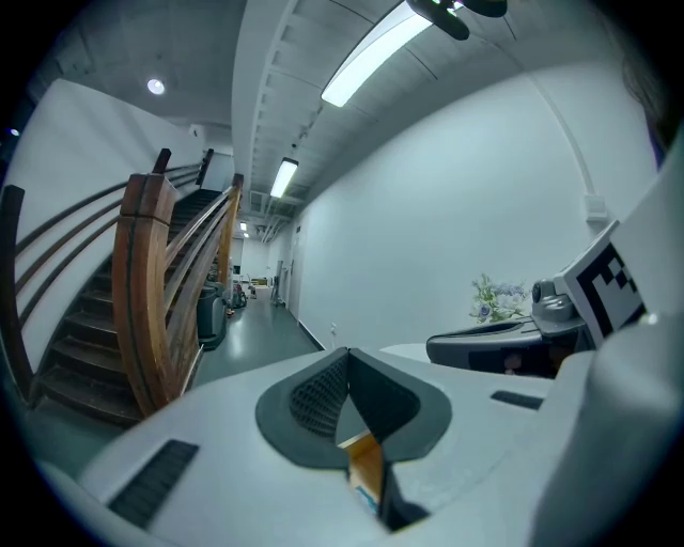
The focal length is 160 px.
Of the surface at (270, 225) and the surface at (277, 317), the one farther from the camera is the surface at (270, 225).
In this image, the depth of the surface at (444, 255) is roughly 0.74m.
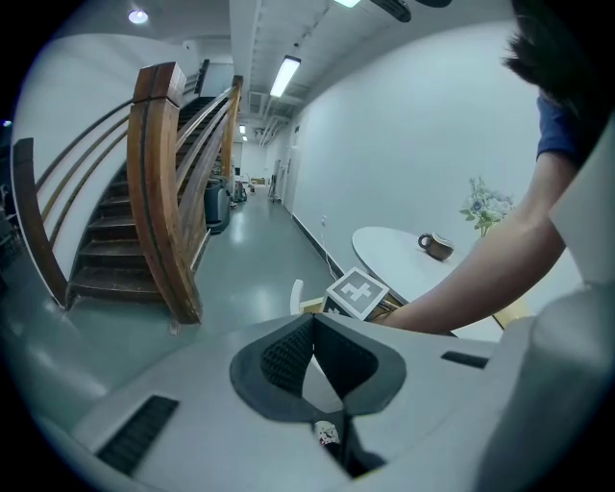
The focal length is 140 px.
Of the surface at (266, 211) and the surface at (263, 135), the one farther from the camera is the surface at (263, 135).
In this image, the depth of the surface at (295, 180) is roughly 2.57m.
